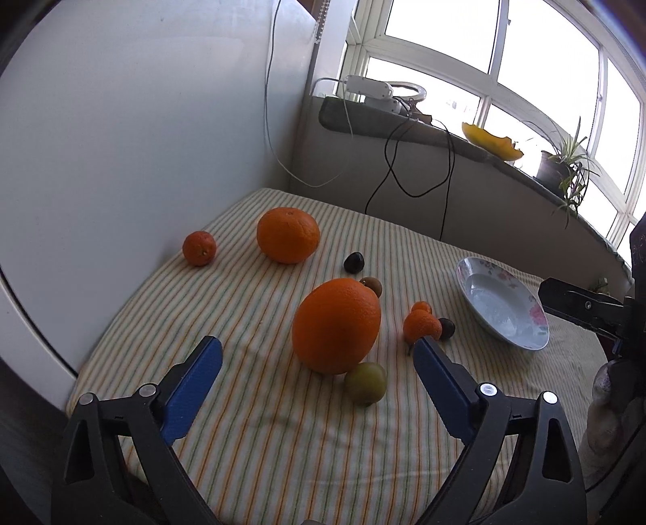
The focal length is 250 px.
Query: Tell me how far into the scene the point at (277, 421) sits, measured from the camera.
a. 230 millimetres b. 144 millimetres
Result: b
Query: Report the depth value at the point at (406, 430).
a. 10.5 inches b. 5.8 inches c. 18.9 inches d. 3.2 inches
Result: b
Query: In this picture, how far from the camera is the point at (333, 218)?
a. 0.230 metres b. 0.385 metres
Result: b
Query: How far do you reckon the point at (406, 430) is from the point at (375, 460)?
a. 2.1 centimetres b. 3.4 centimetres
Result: b
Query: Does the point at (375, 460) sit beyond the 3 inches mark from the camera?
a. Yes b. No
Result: a
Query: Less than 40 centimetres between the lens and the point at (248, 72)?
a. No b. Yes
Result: b
